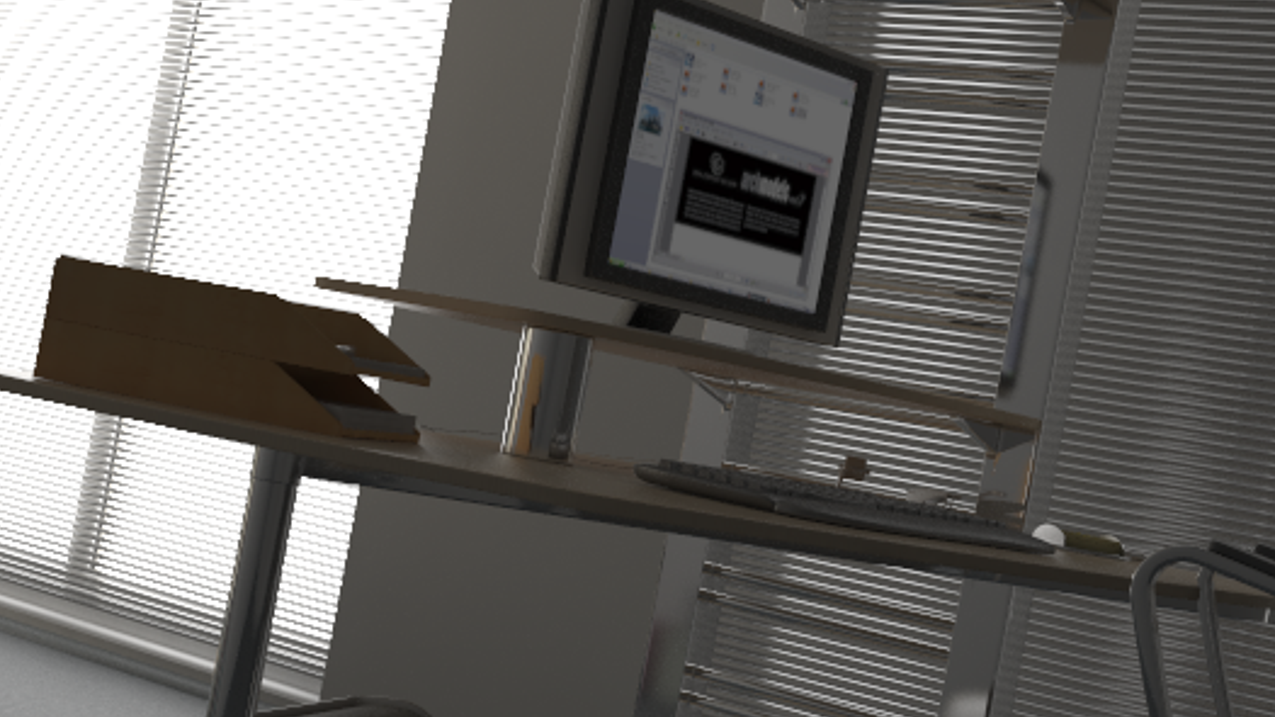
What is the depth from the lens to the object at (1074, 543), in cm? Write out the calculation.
Edges: (1031, 533), (1125, 548)
True size across the line of sight: about 11.9 cm
Size in pixels = sqrt((1125 - 1031)^2 + (548 - 533)^2) = 95 px
Focal length: about 2150 px
Depth = focal length * true size / size in pixels = 2150 * 11.9 / 95 = 269.3 cm
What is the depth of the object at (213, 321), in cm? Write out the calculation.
Edges: (45, 306), (424, 369)
True size across the line of sight: about 36.9 cm
Size in pixels = sqrt((424 - 45)^2 + (369 - 306)^2) = 384 px
Depth = focal length * true size / size in pixels = 2150 * 36.9 / 384 = 206.6 cm
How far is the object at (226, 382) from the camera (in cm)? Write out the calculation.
Edges: (38, 350), (412, 419)
True size across the line of sight: about 36.5 cm
Size in pixels = sqrt((412 - 38)^2 + (419 - 350)^2) = 380 px
Depth = focal length * true size / size in pixels = 2150 * 36.5 / 380 = 206.5 cm
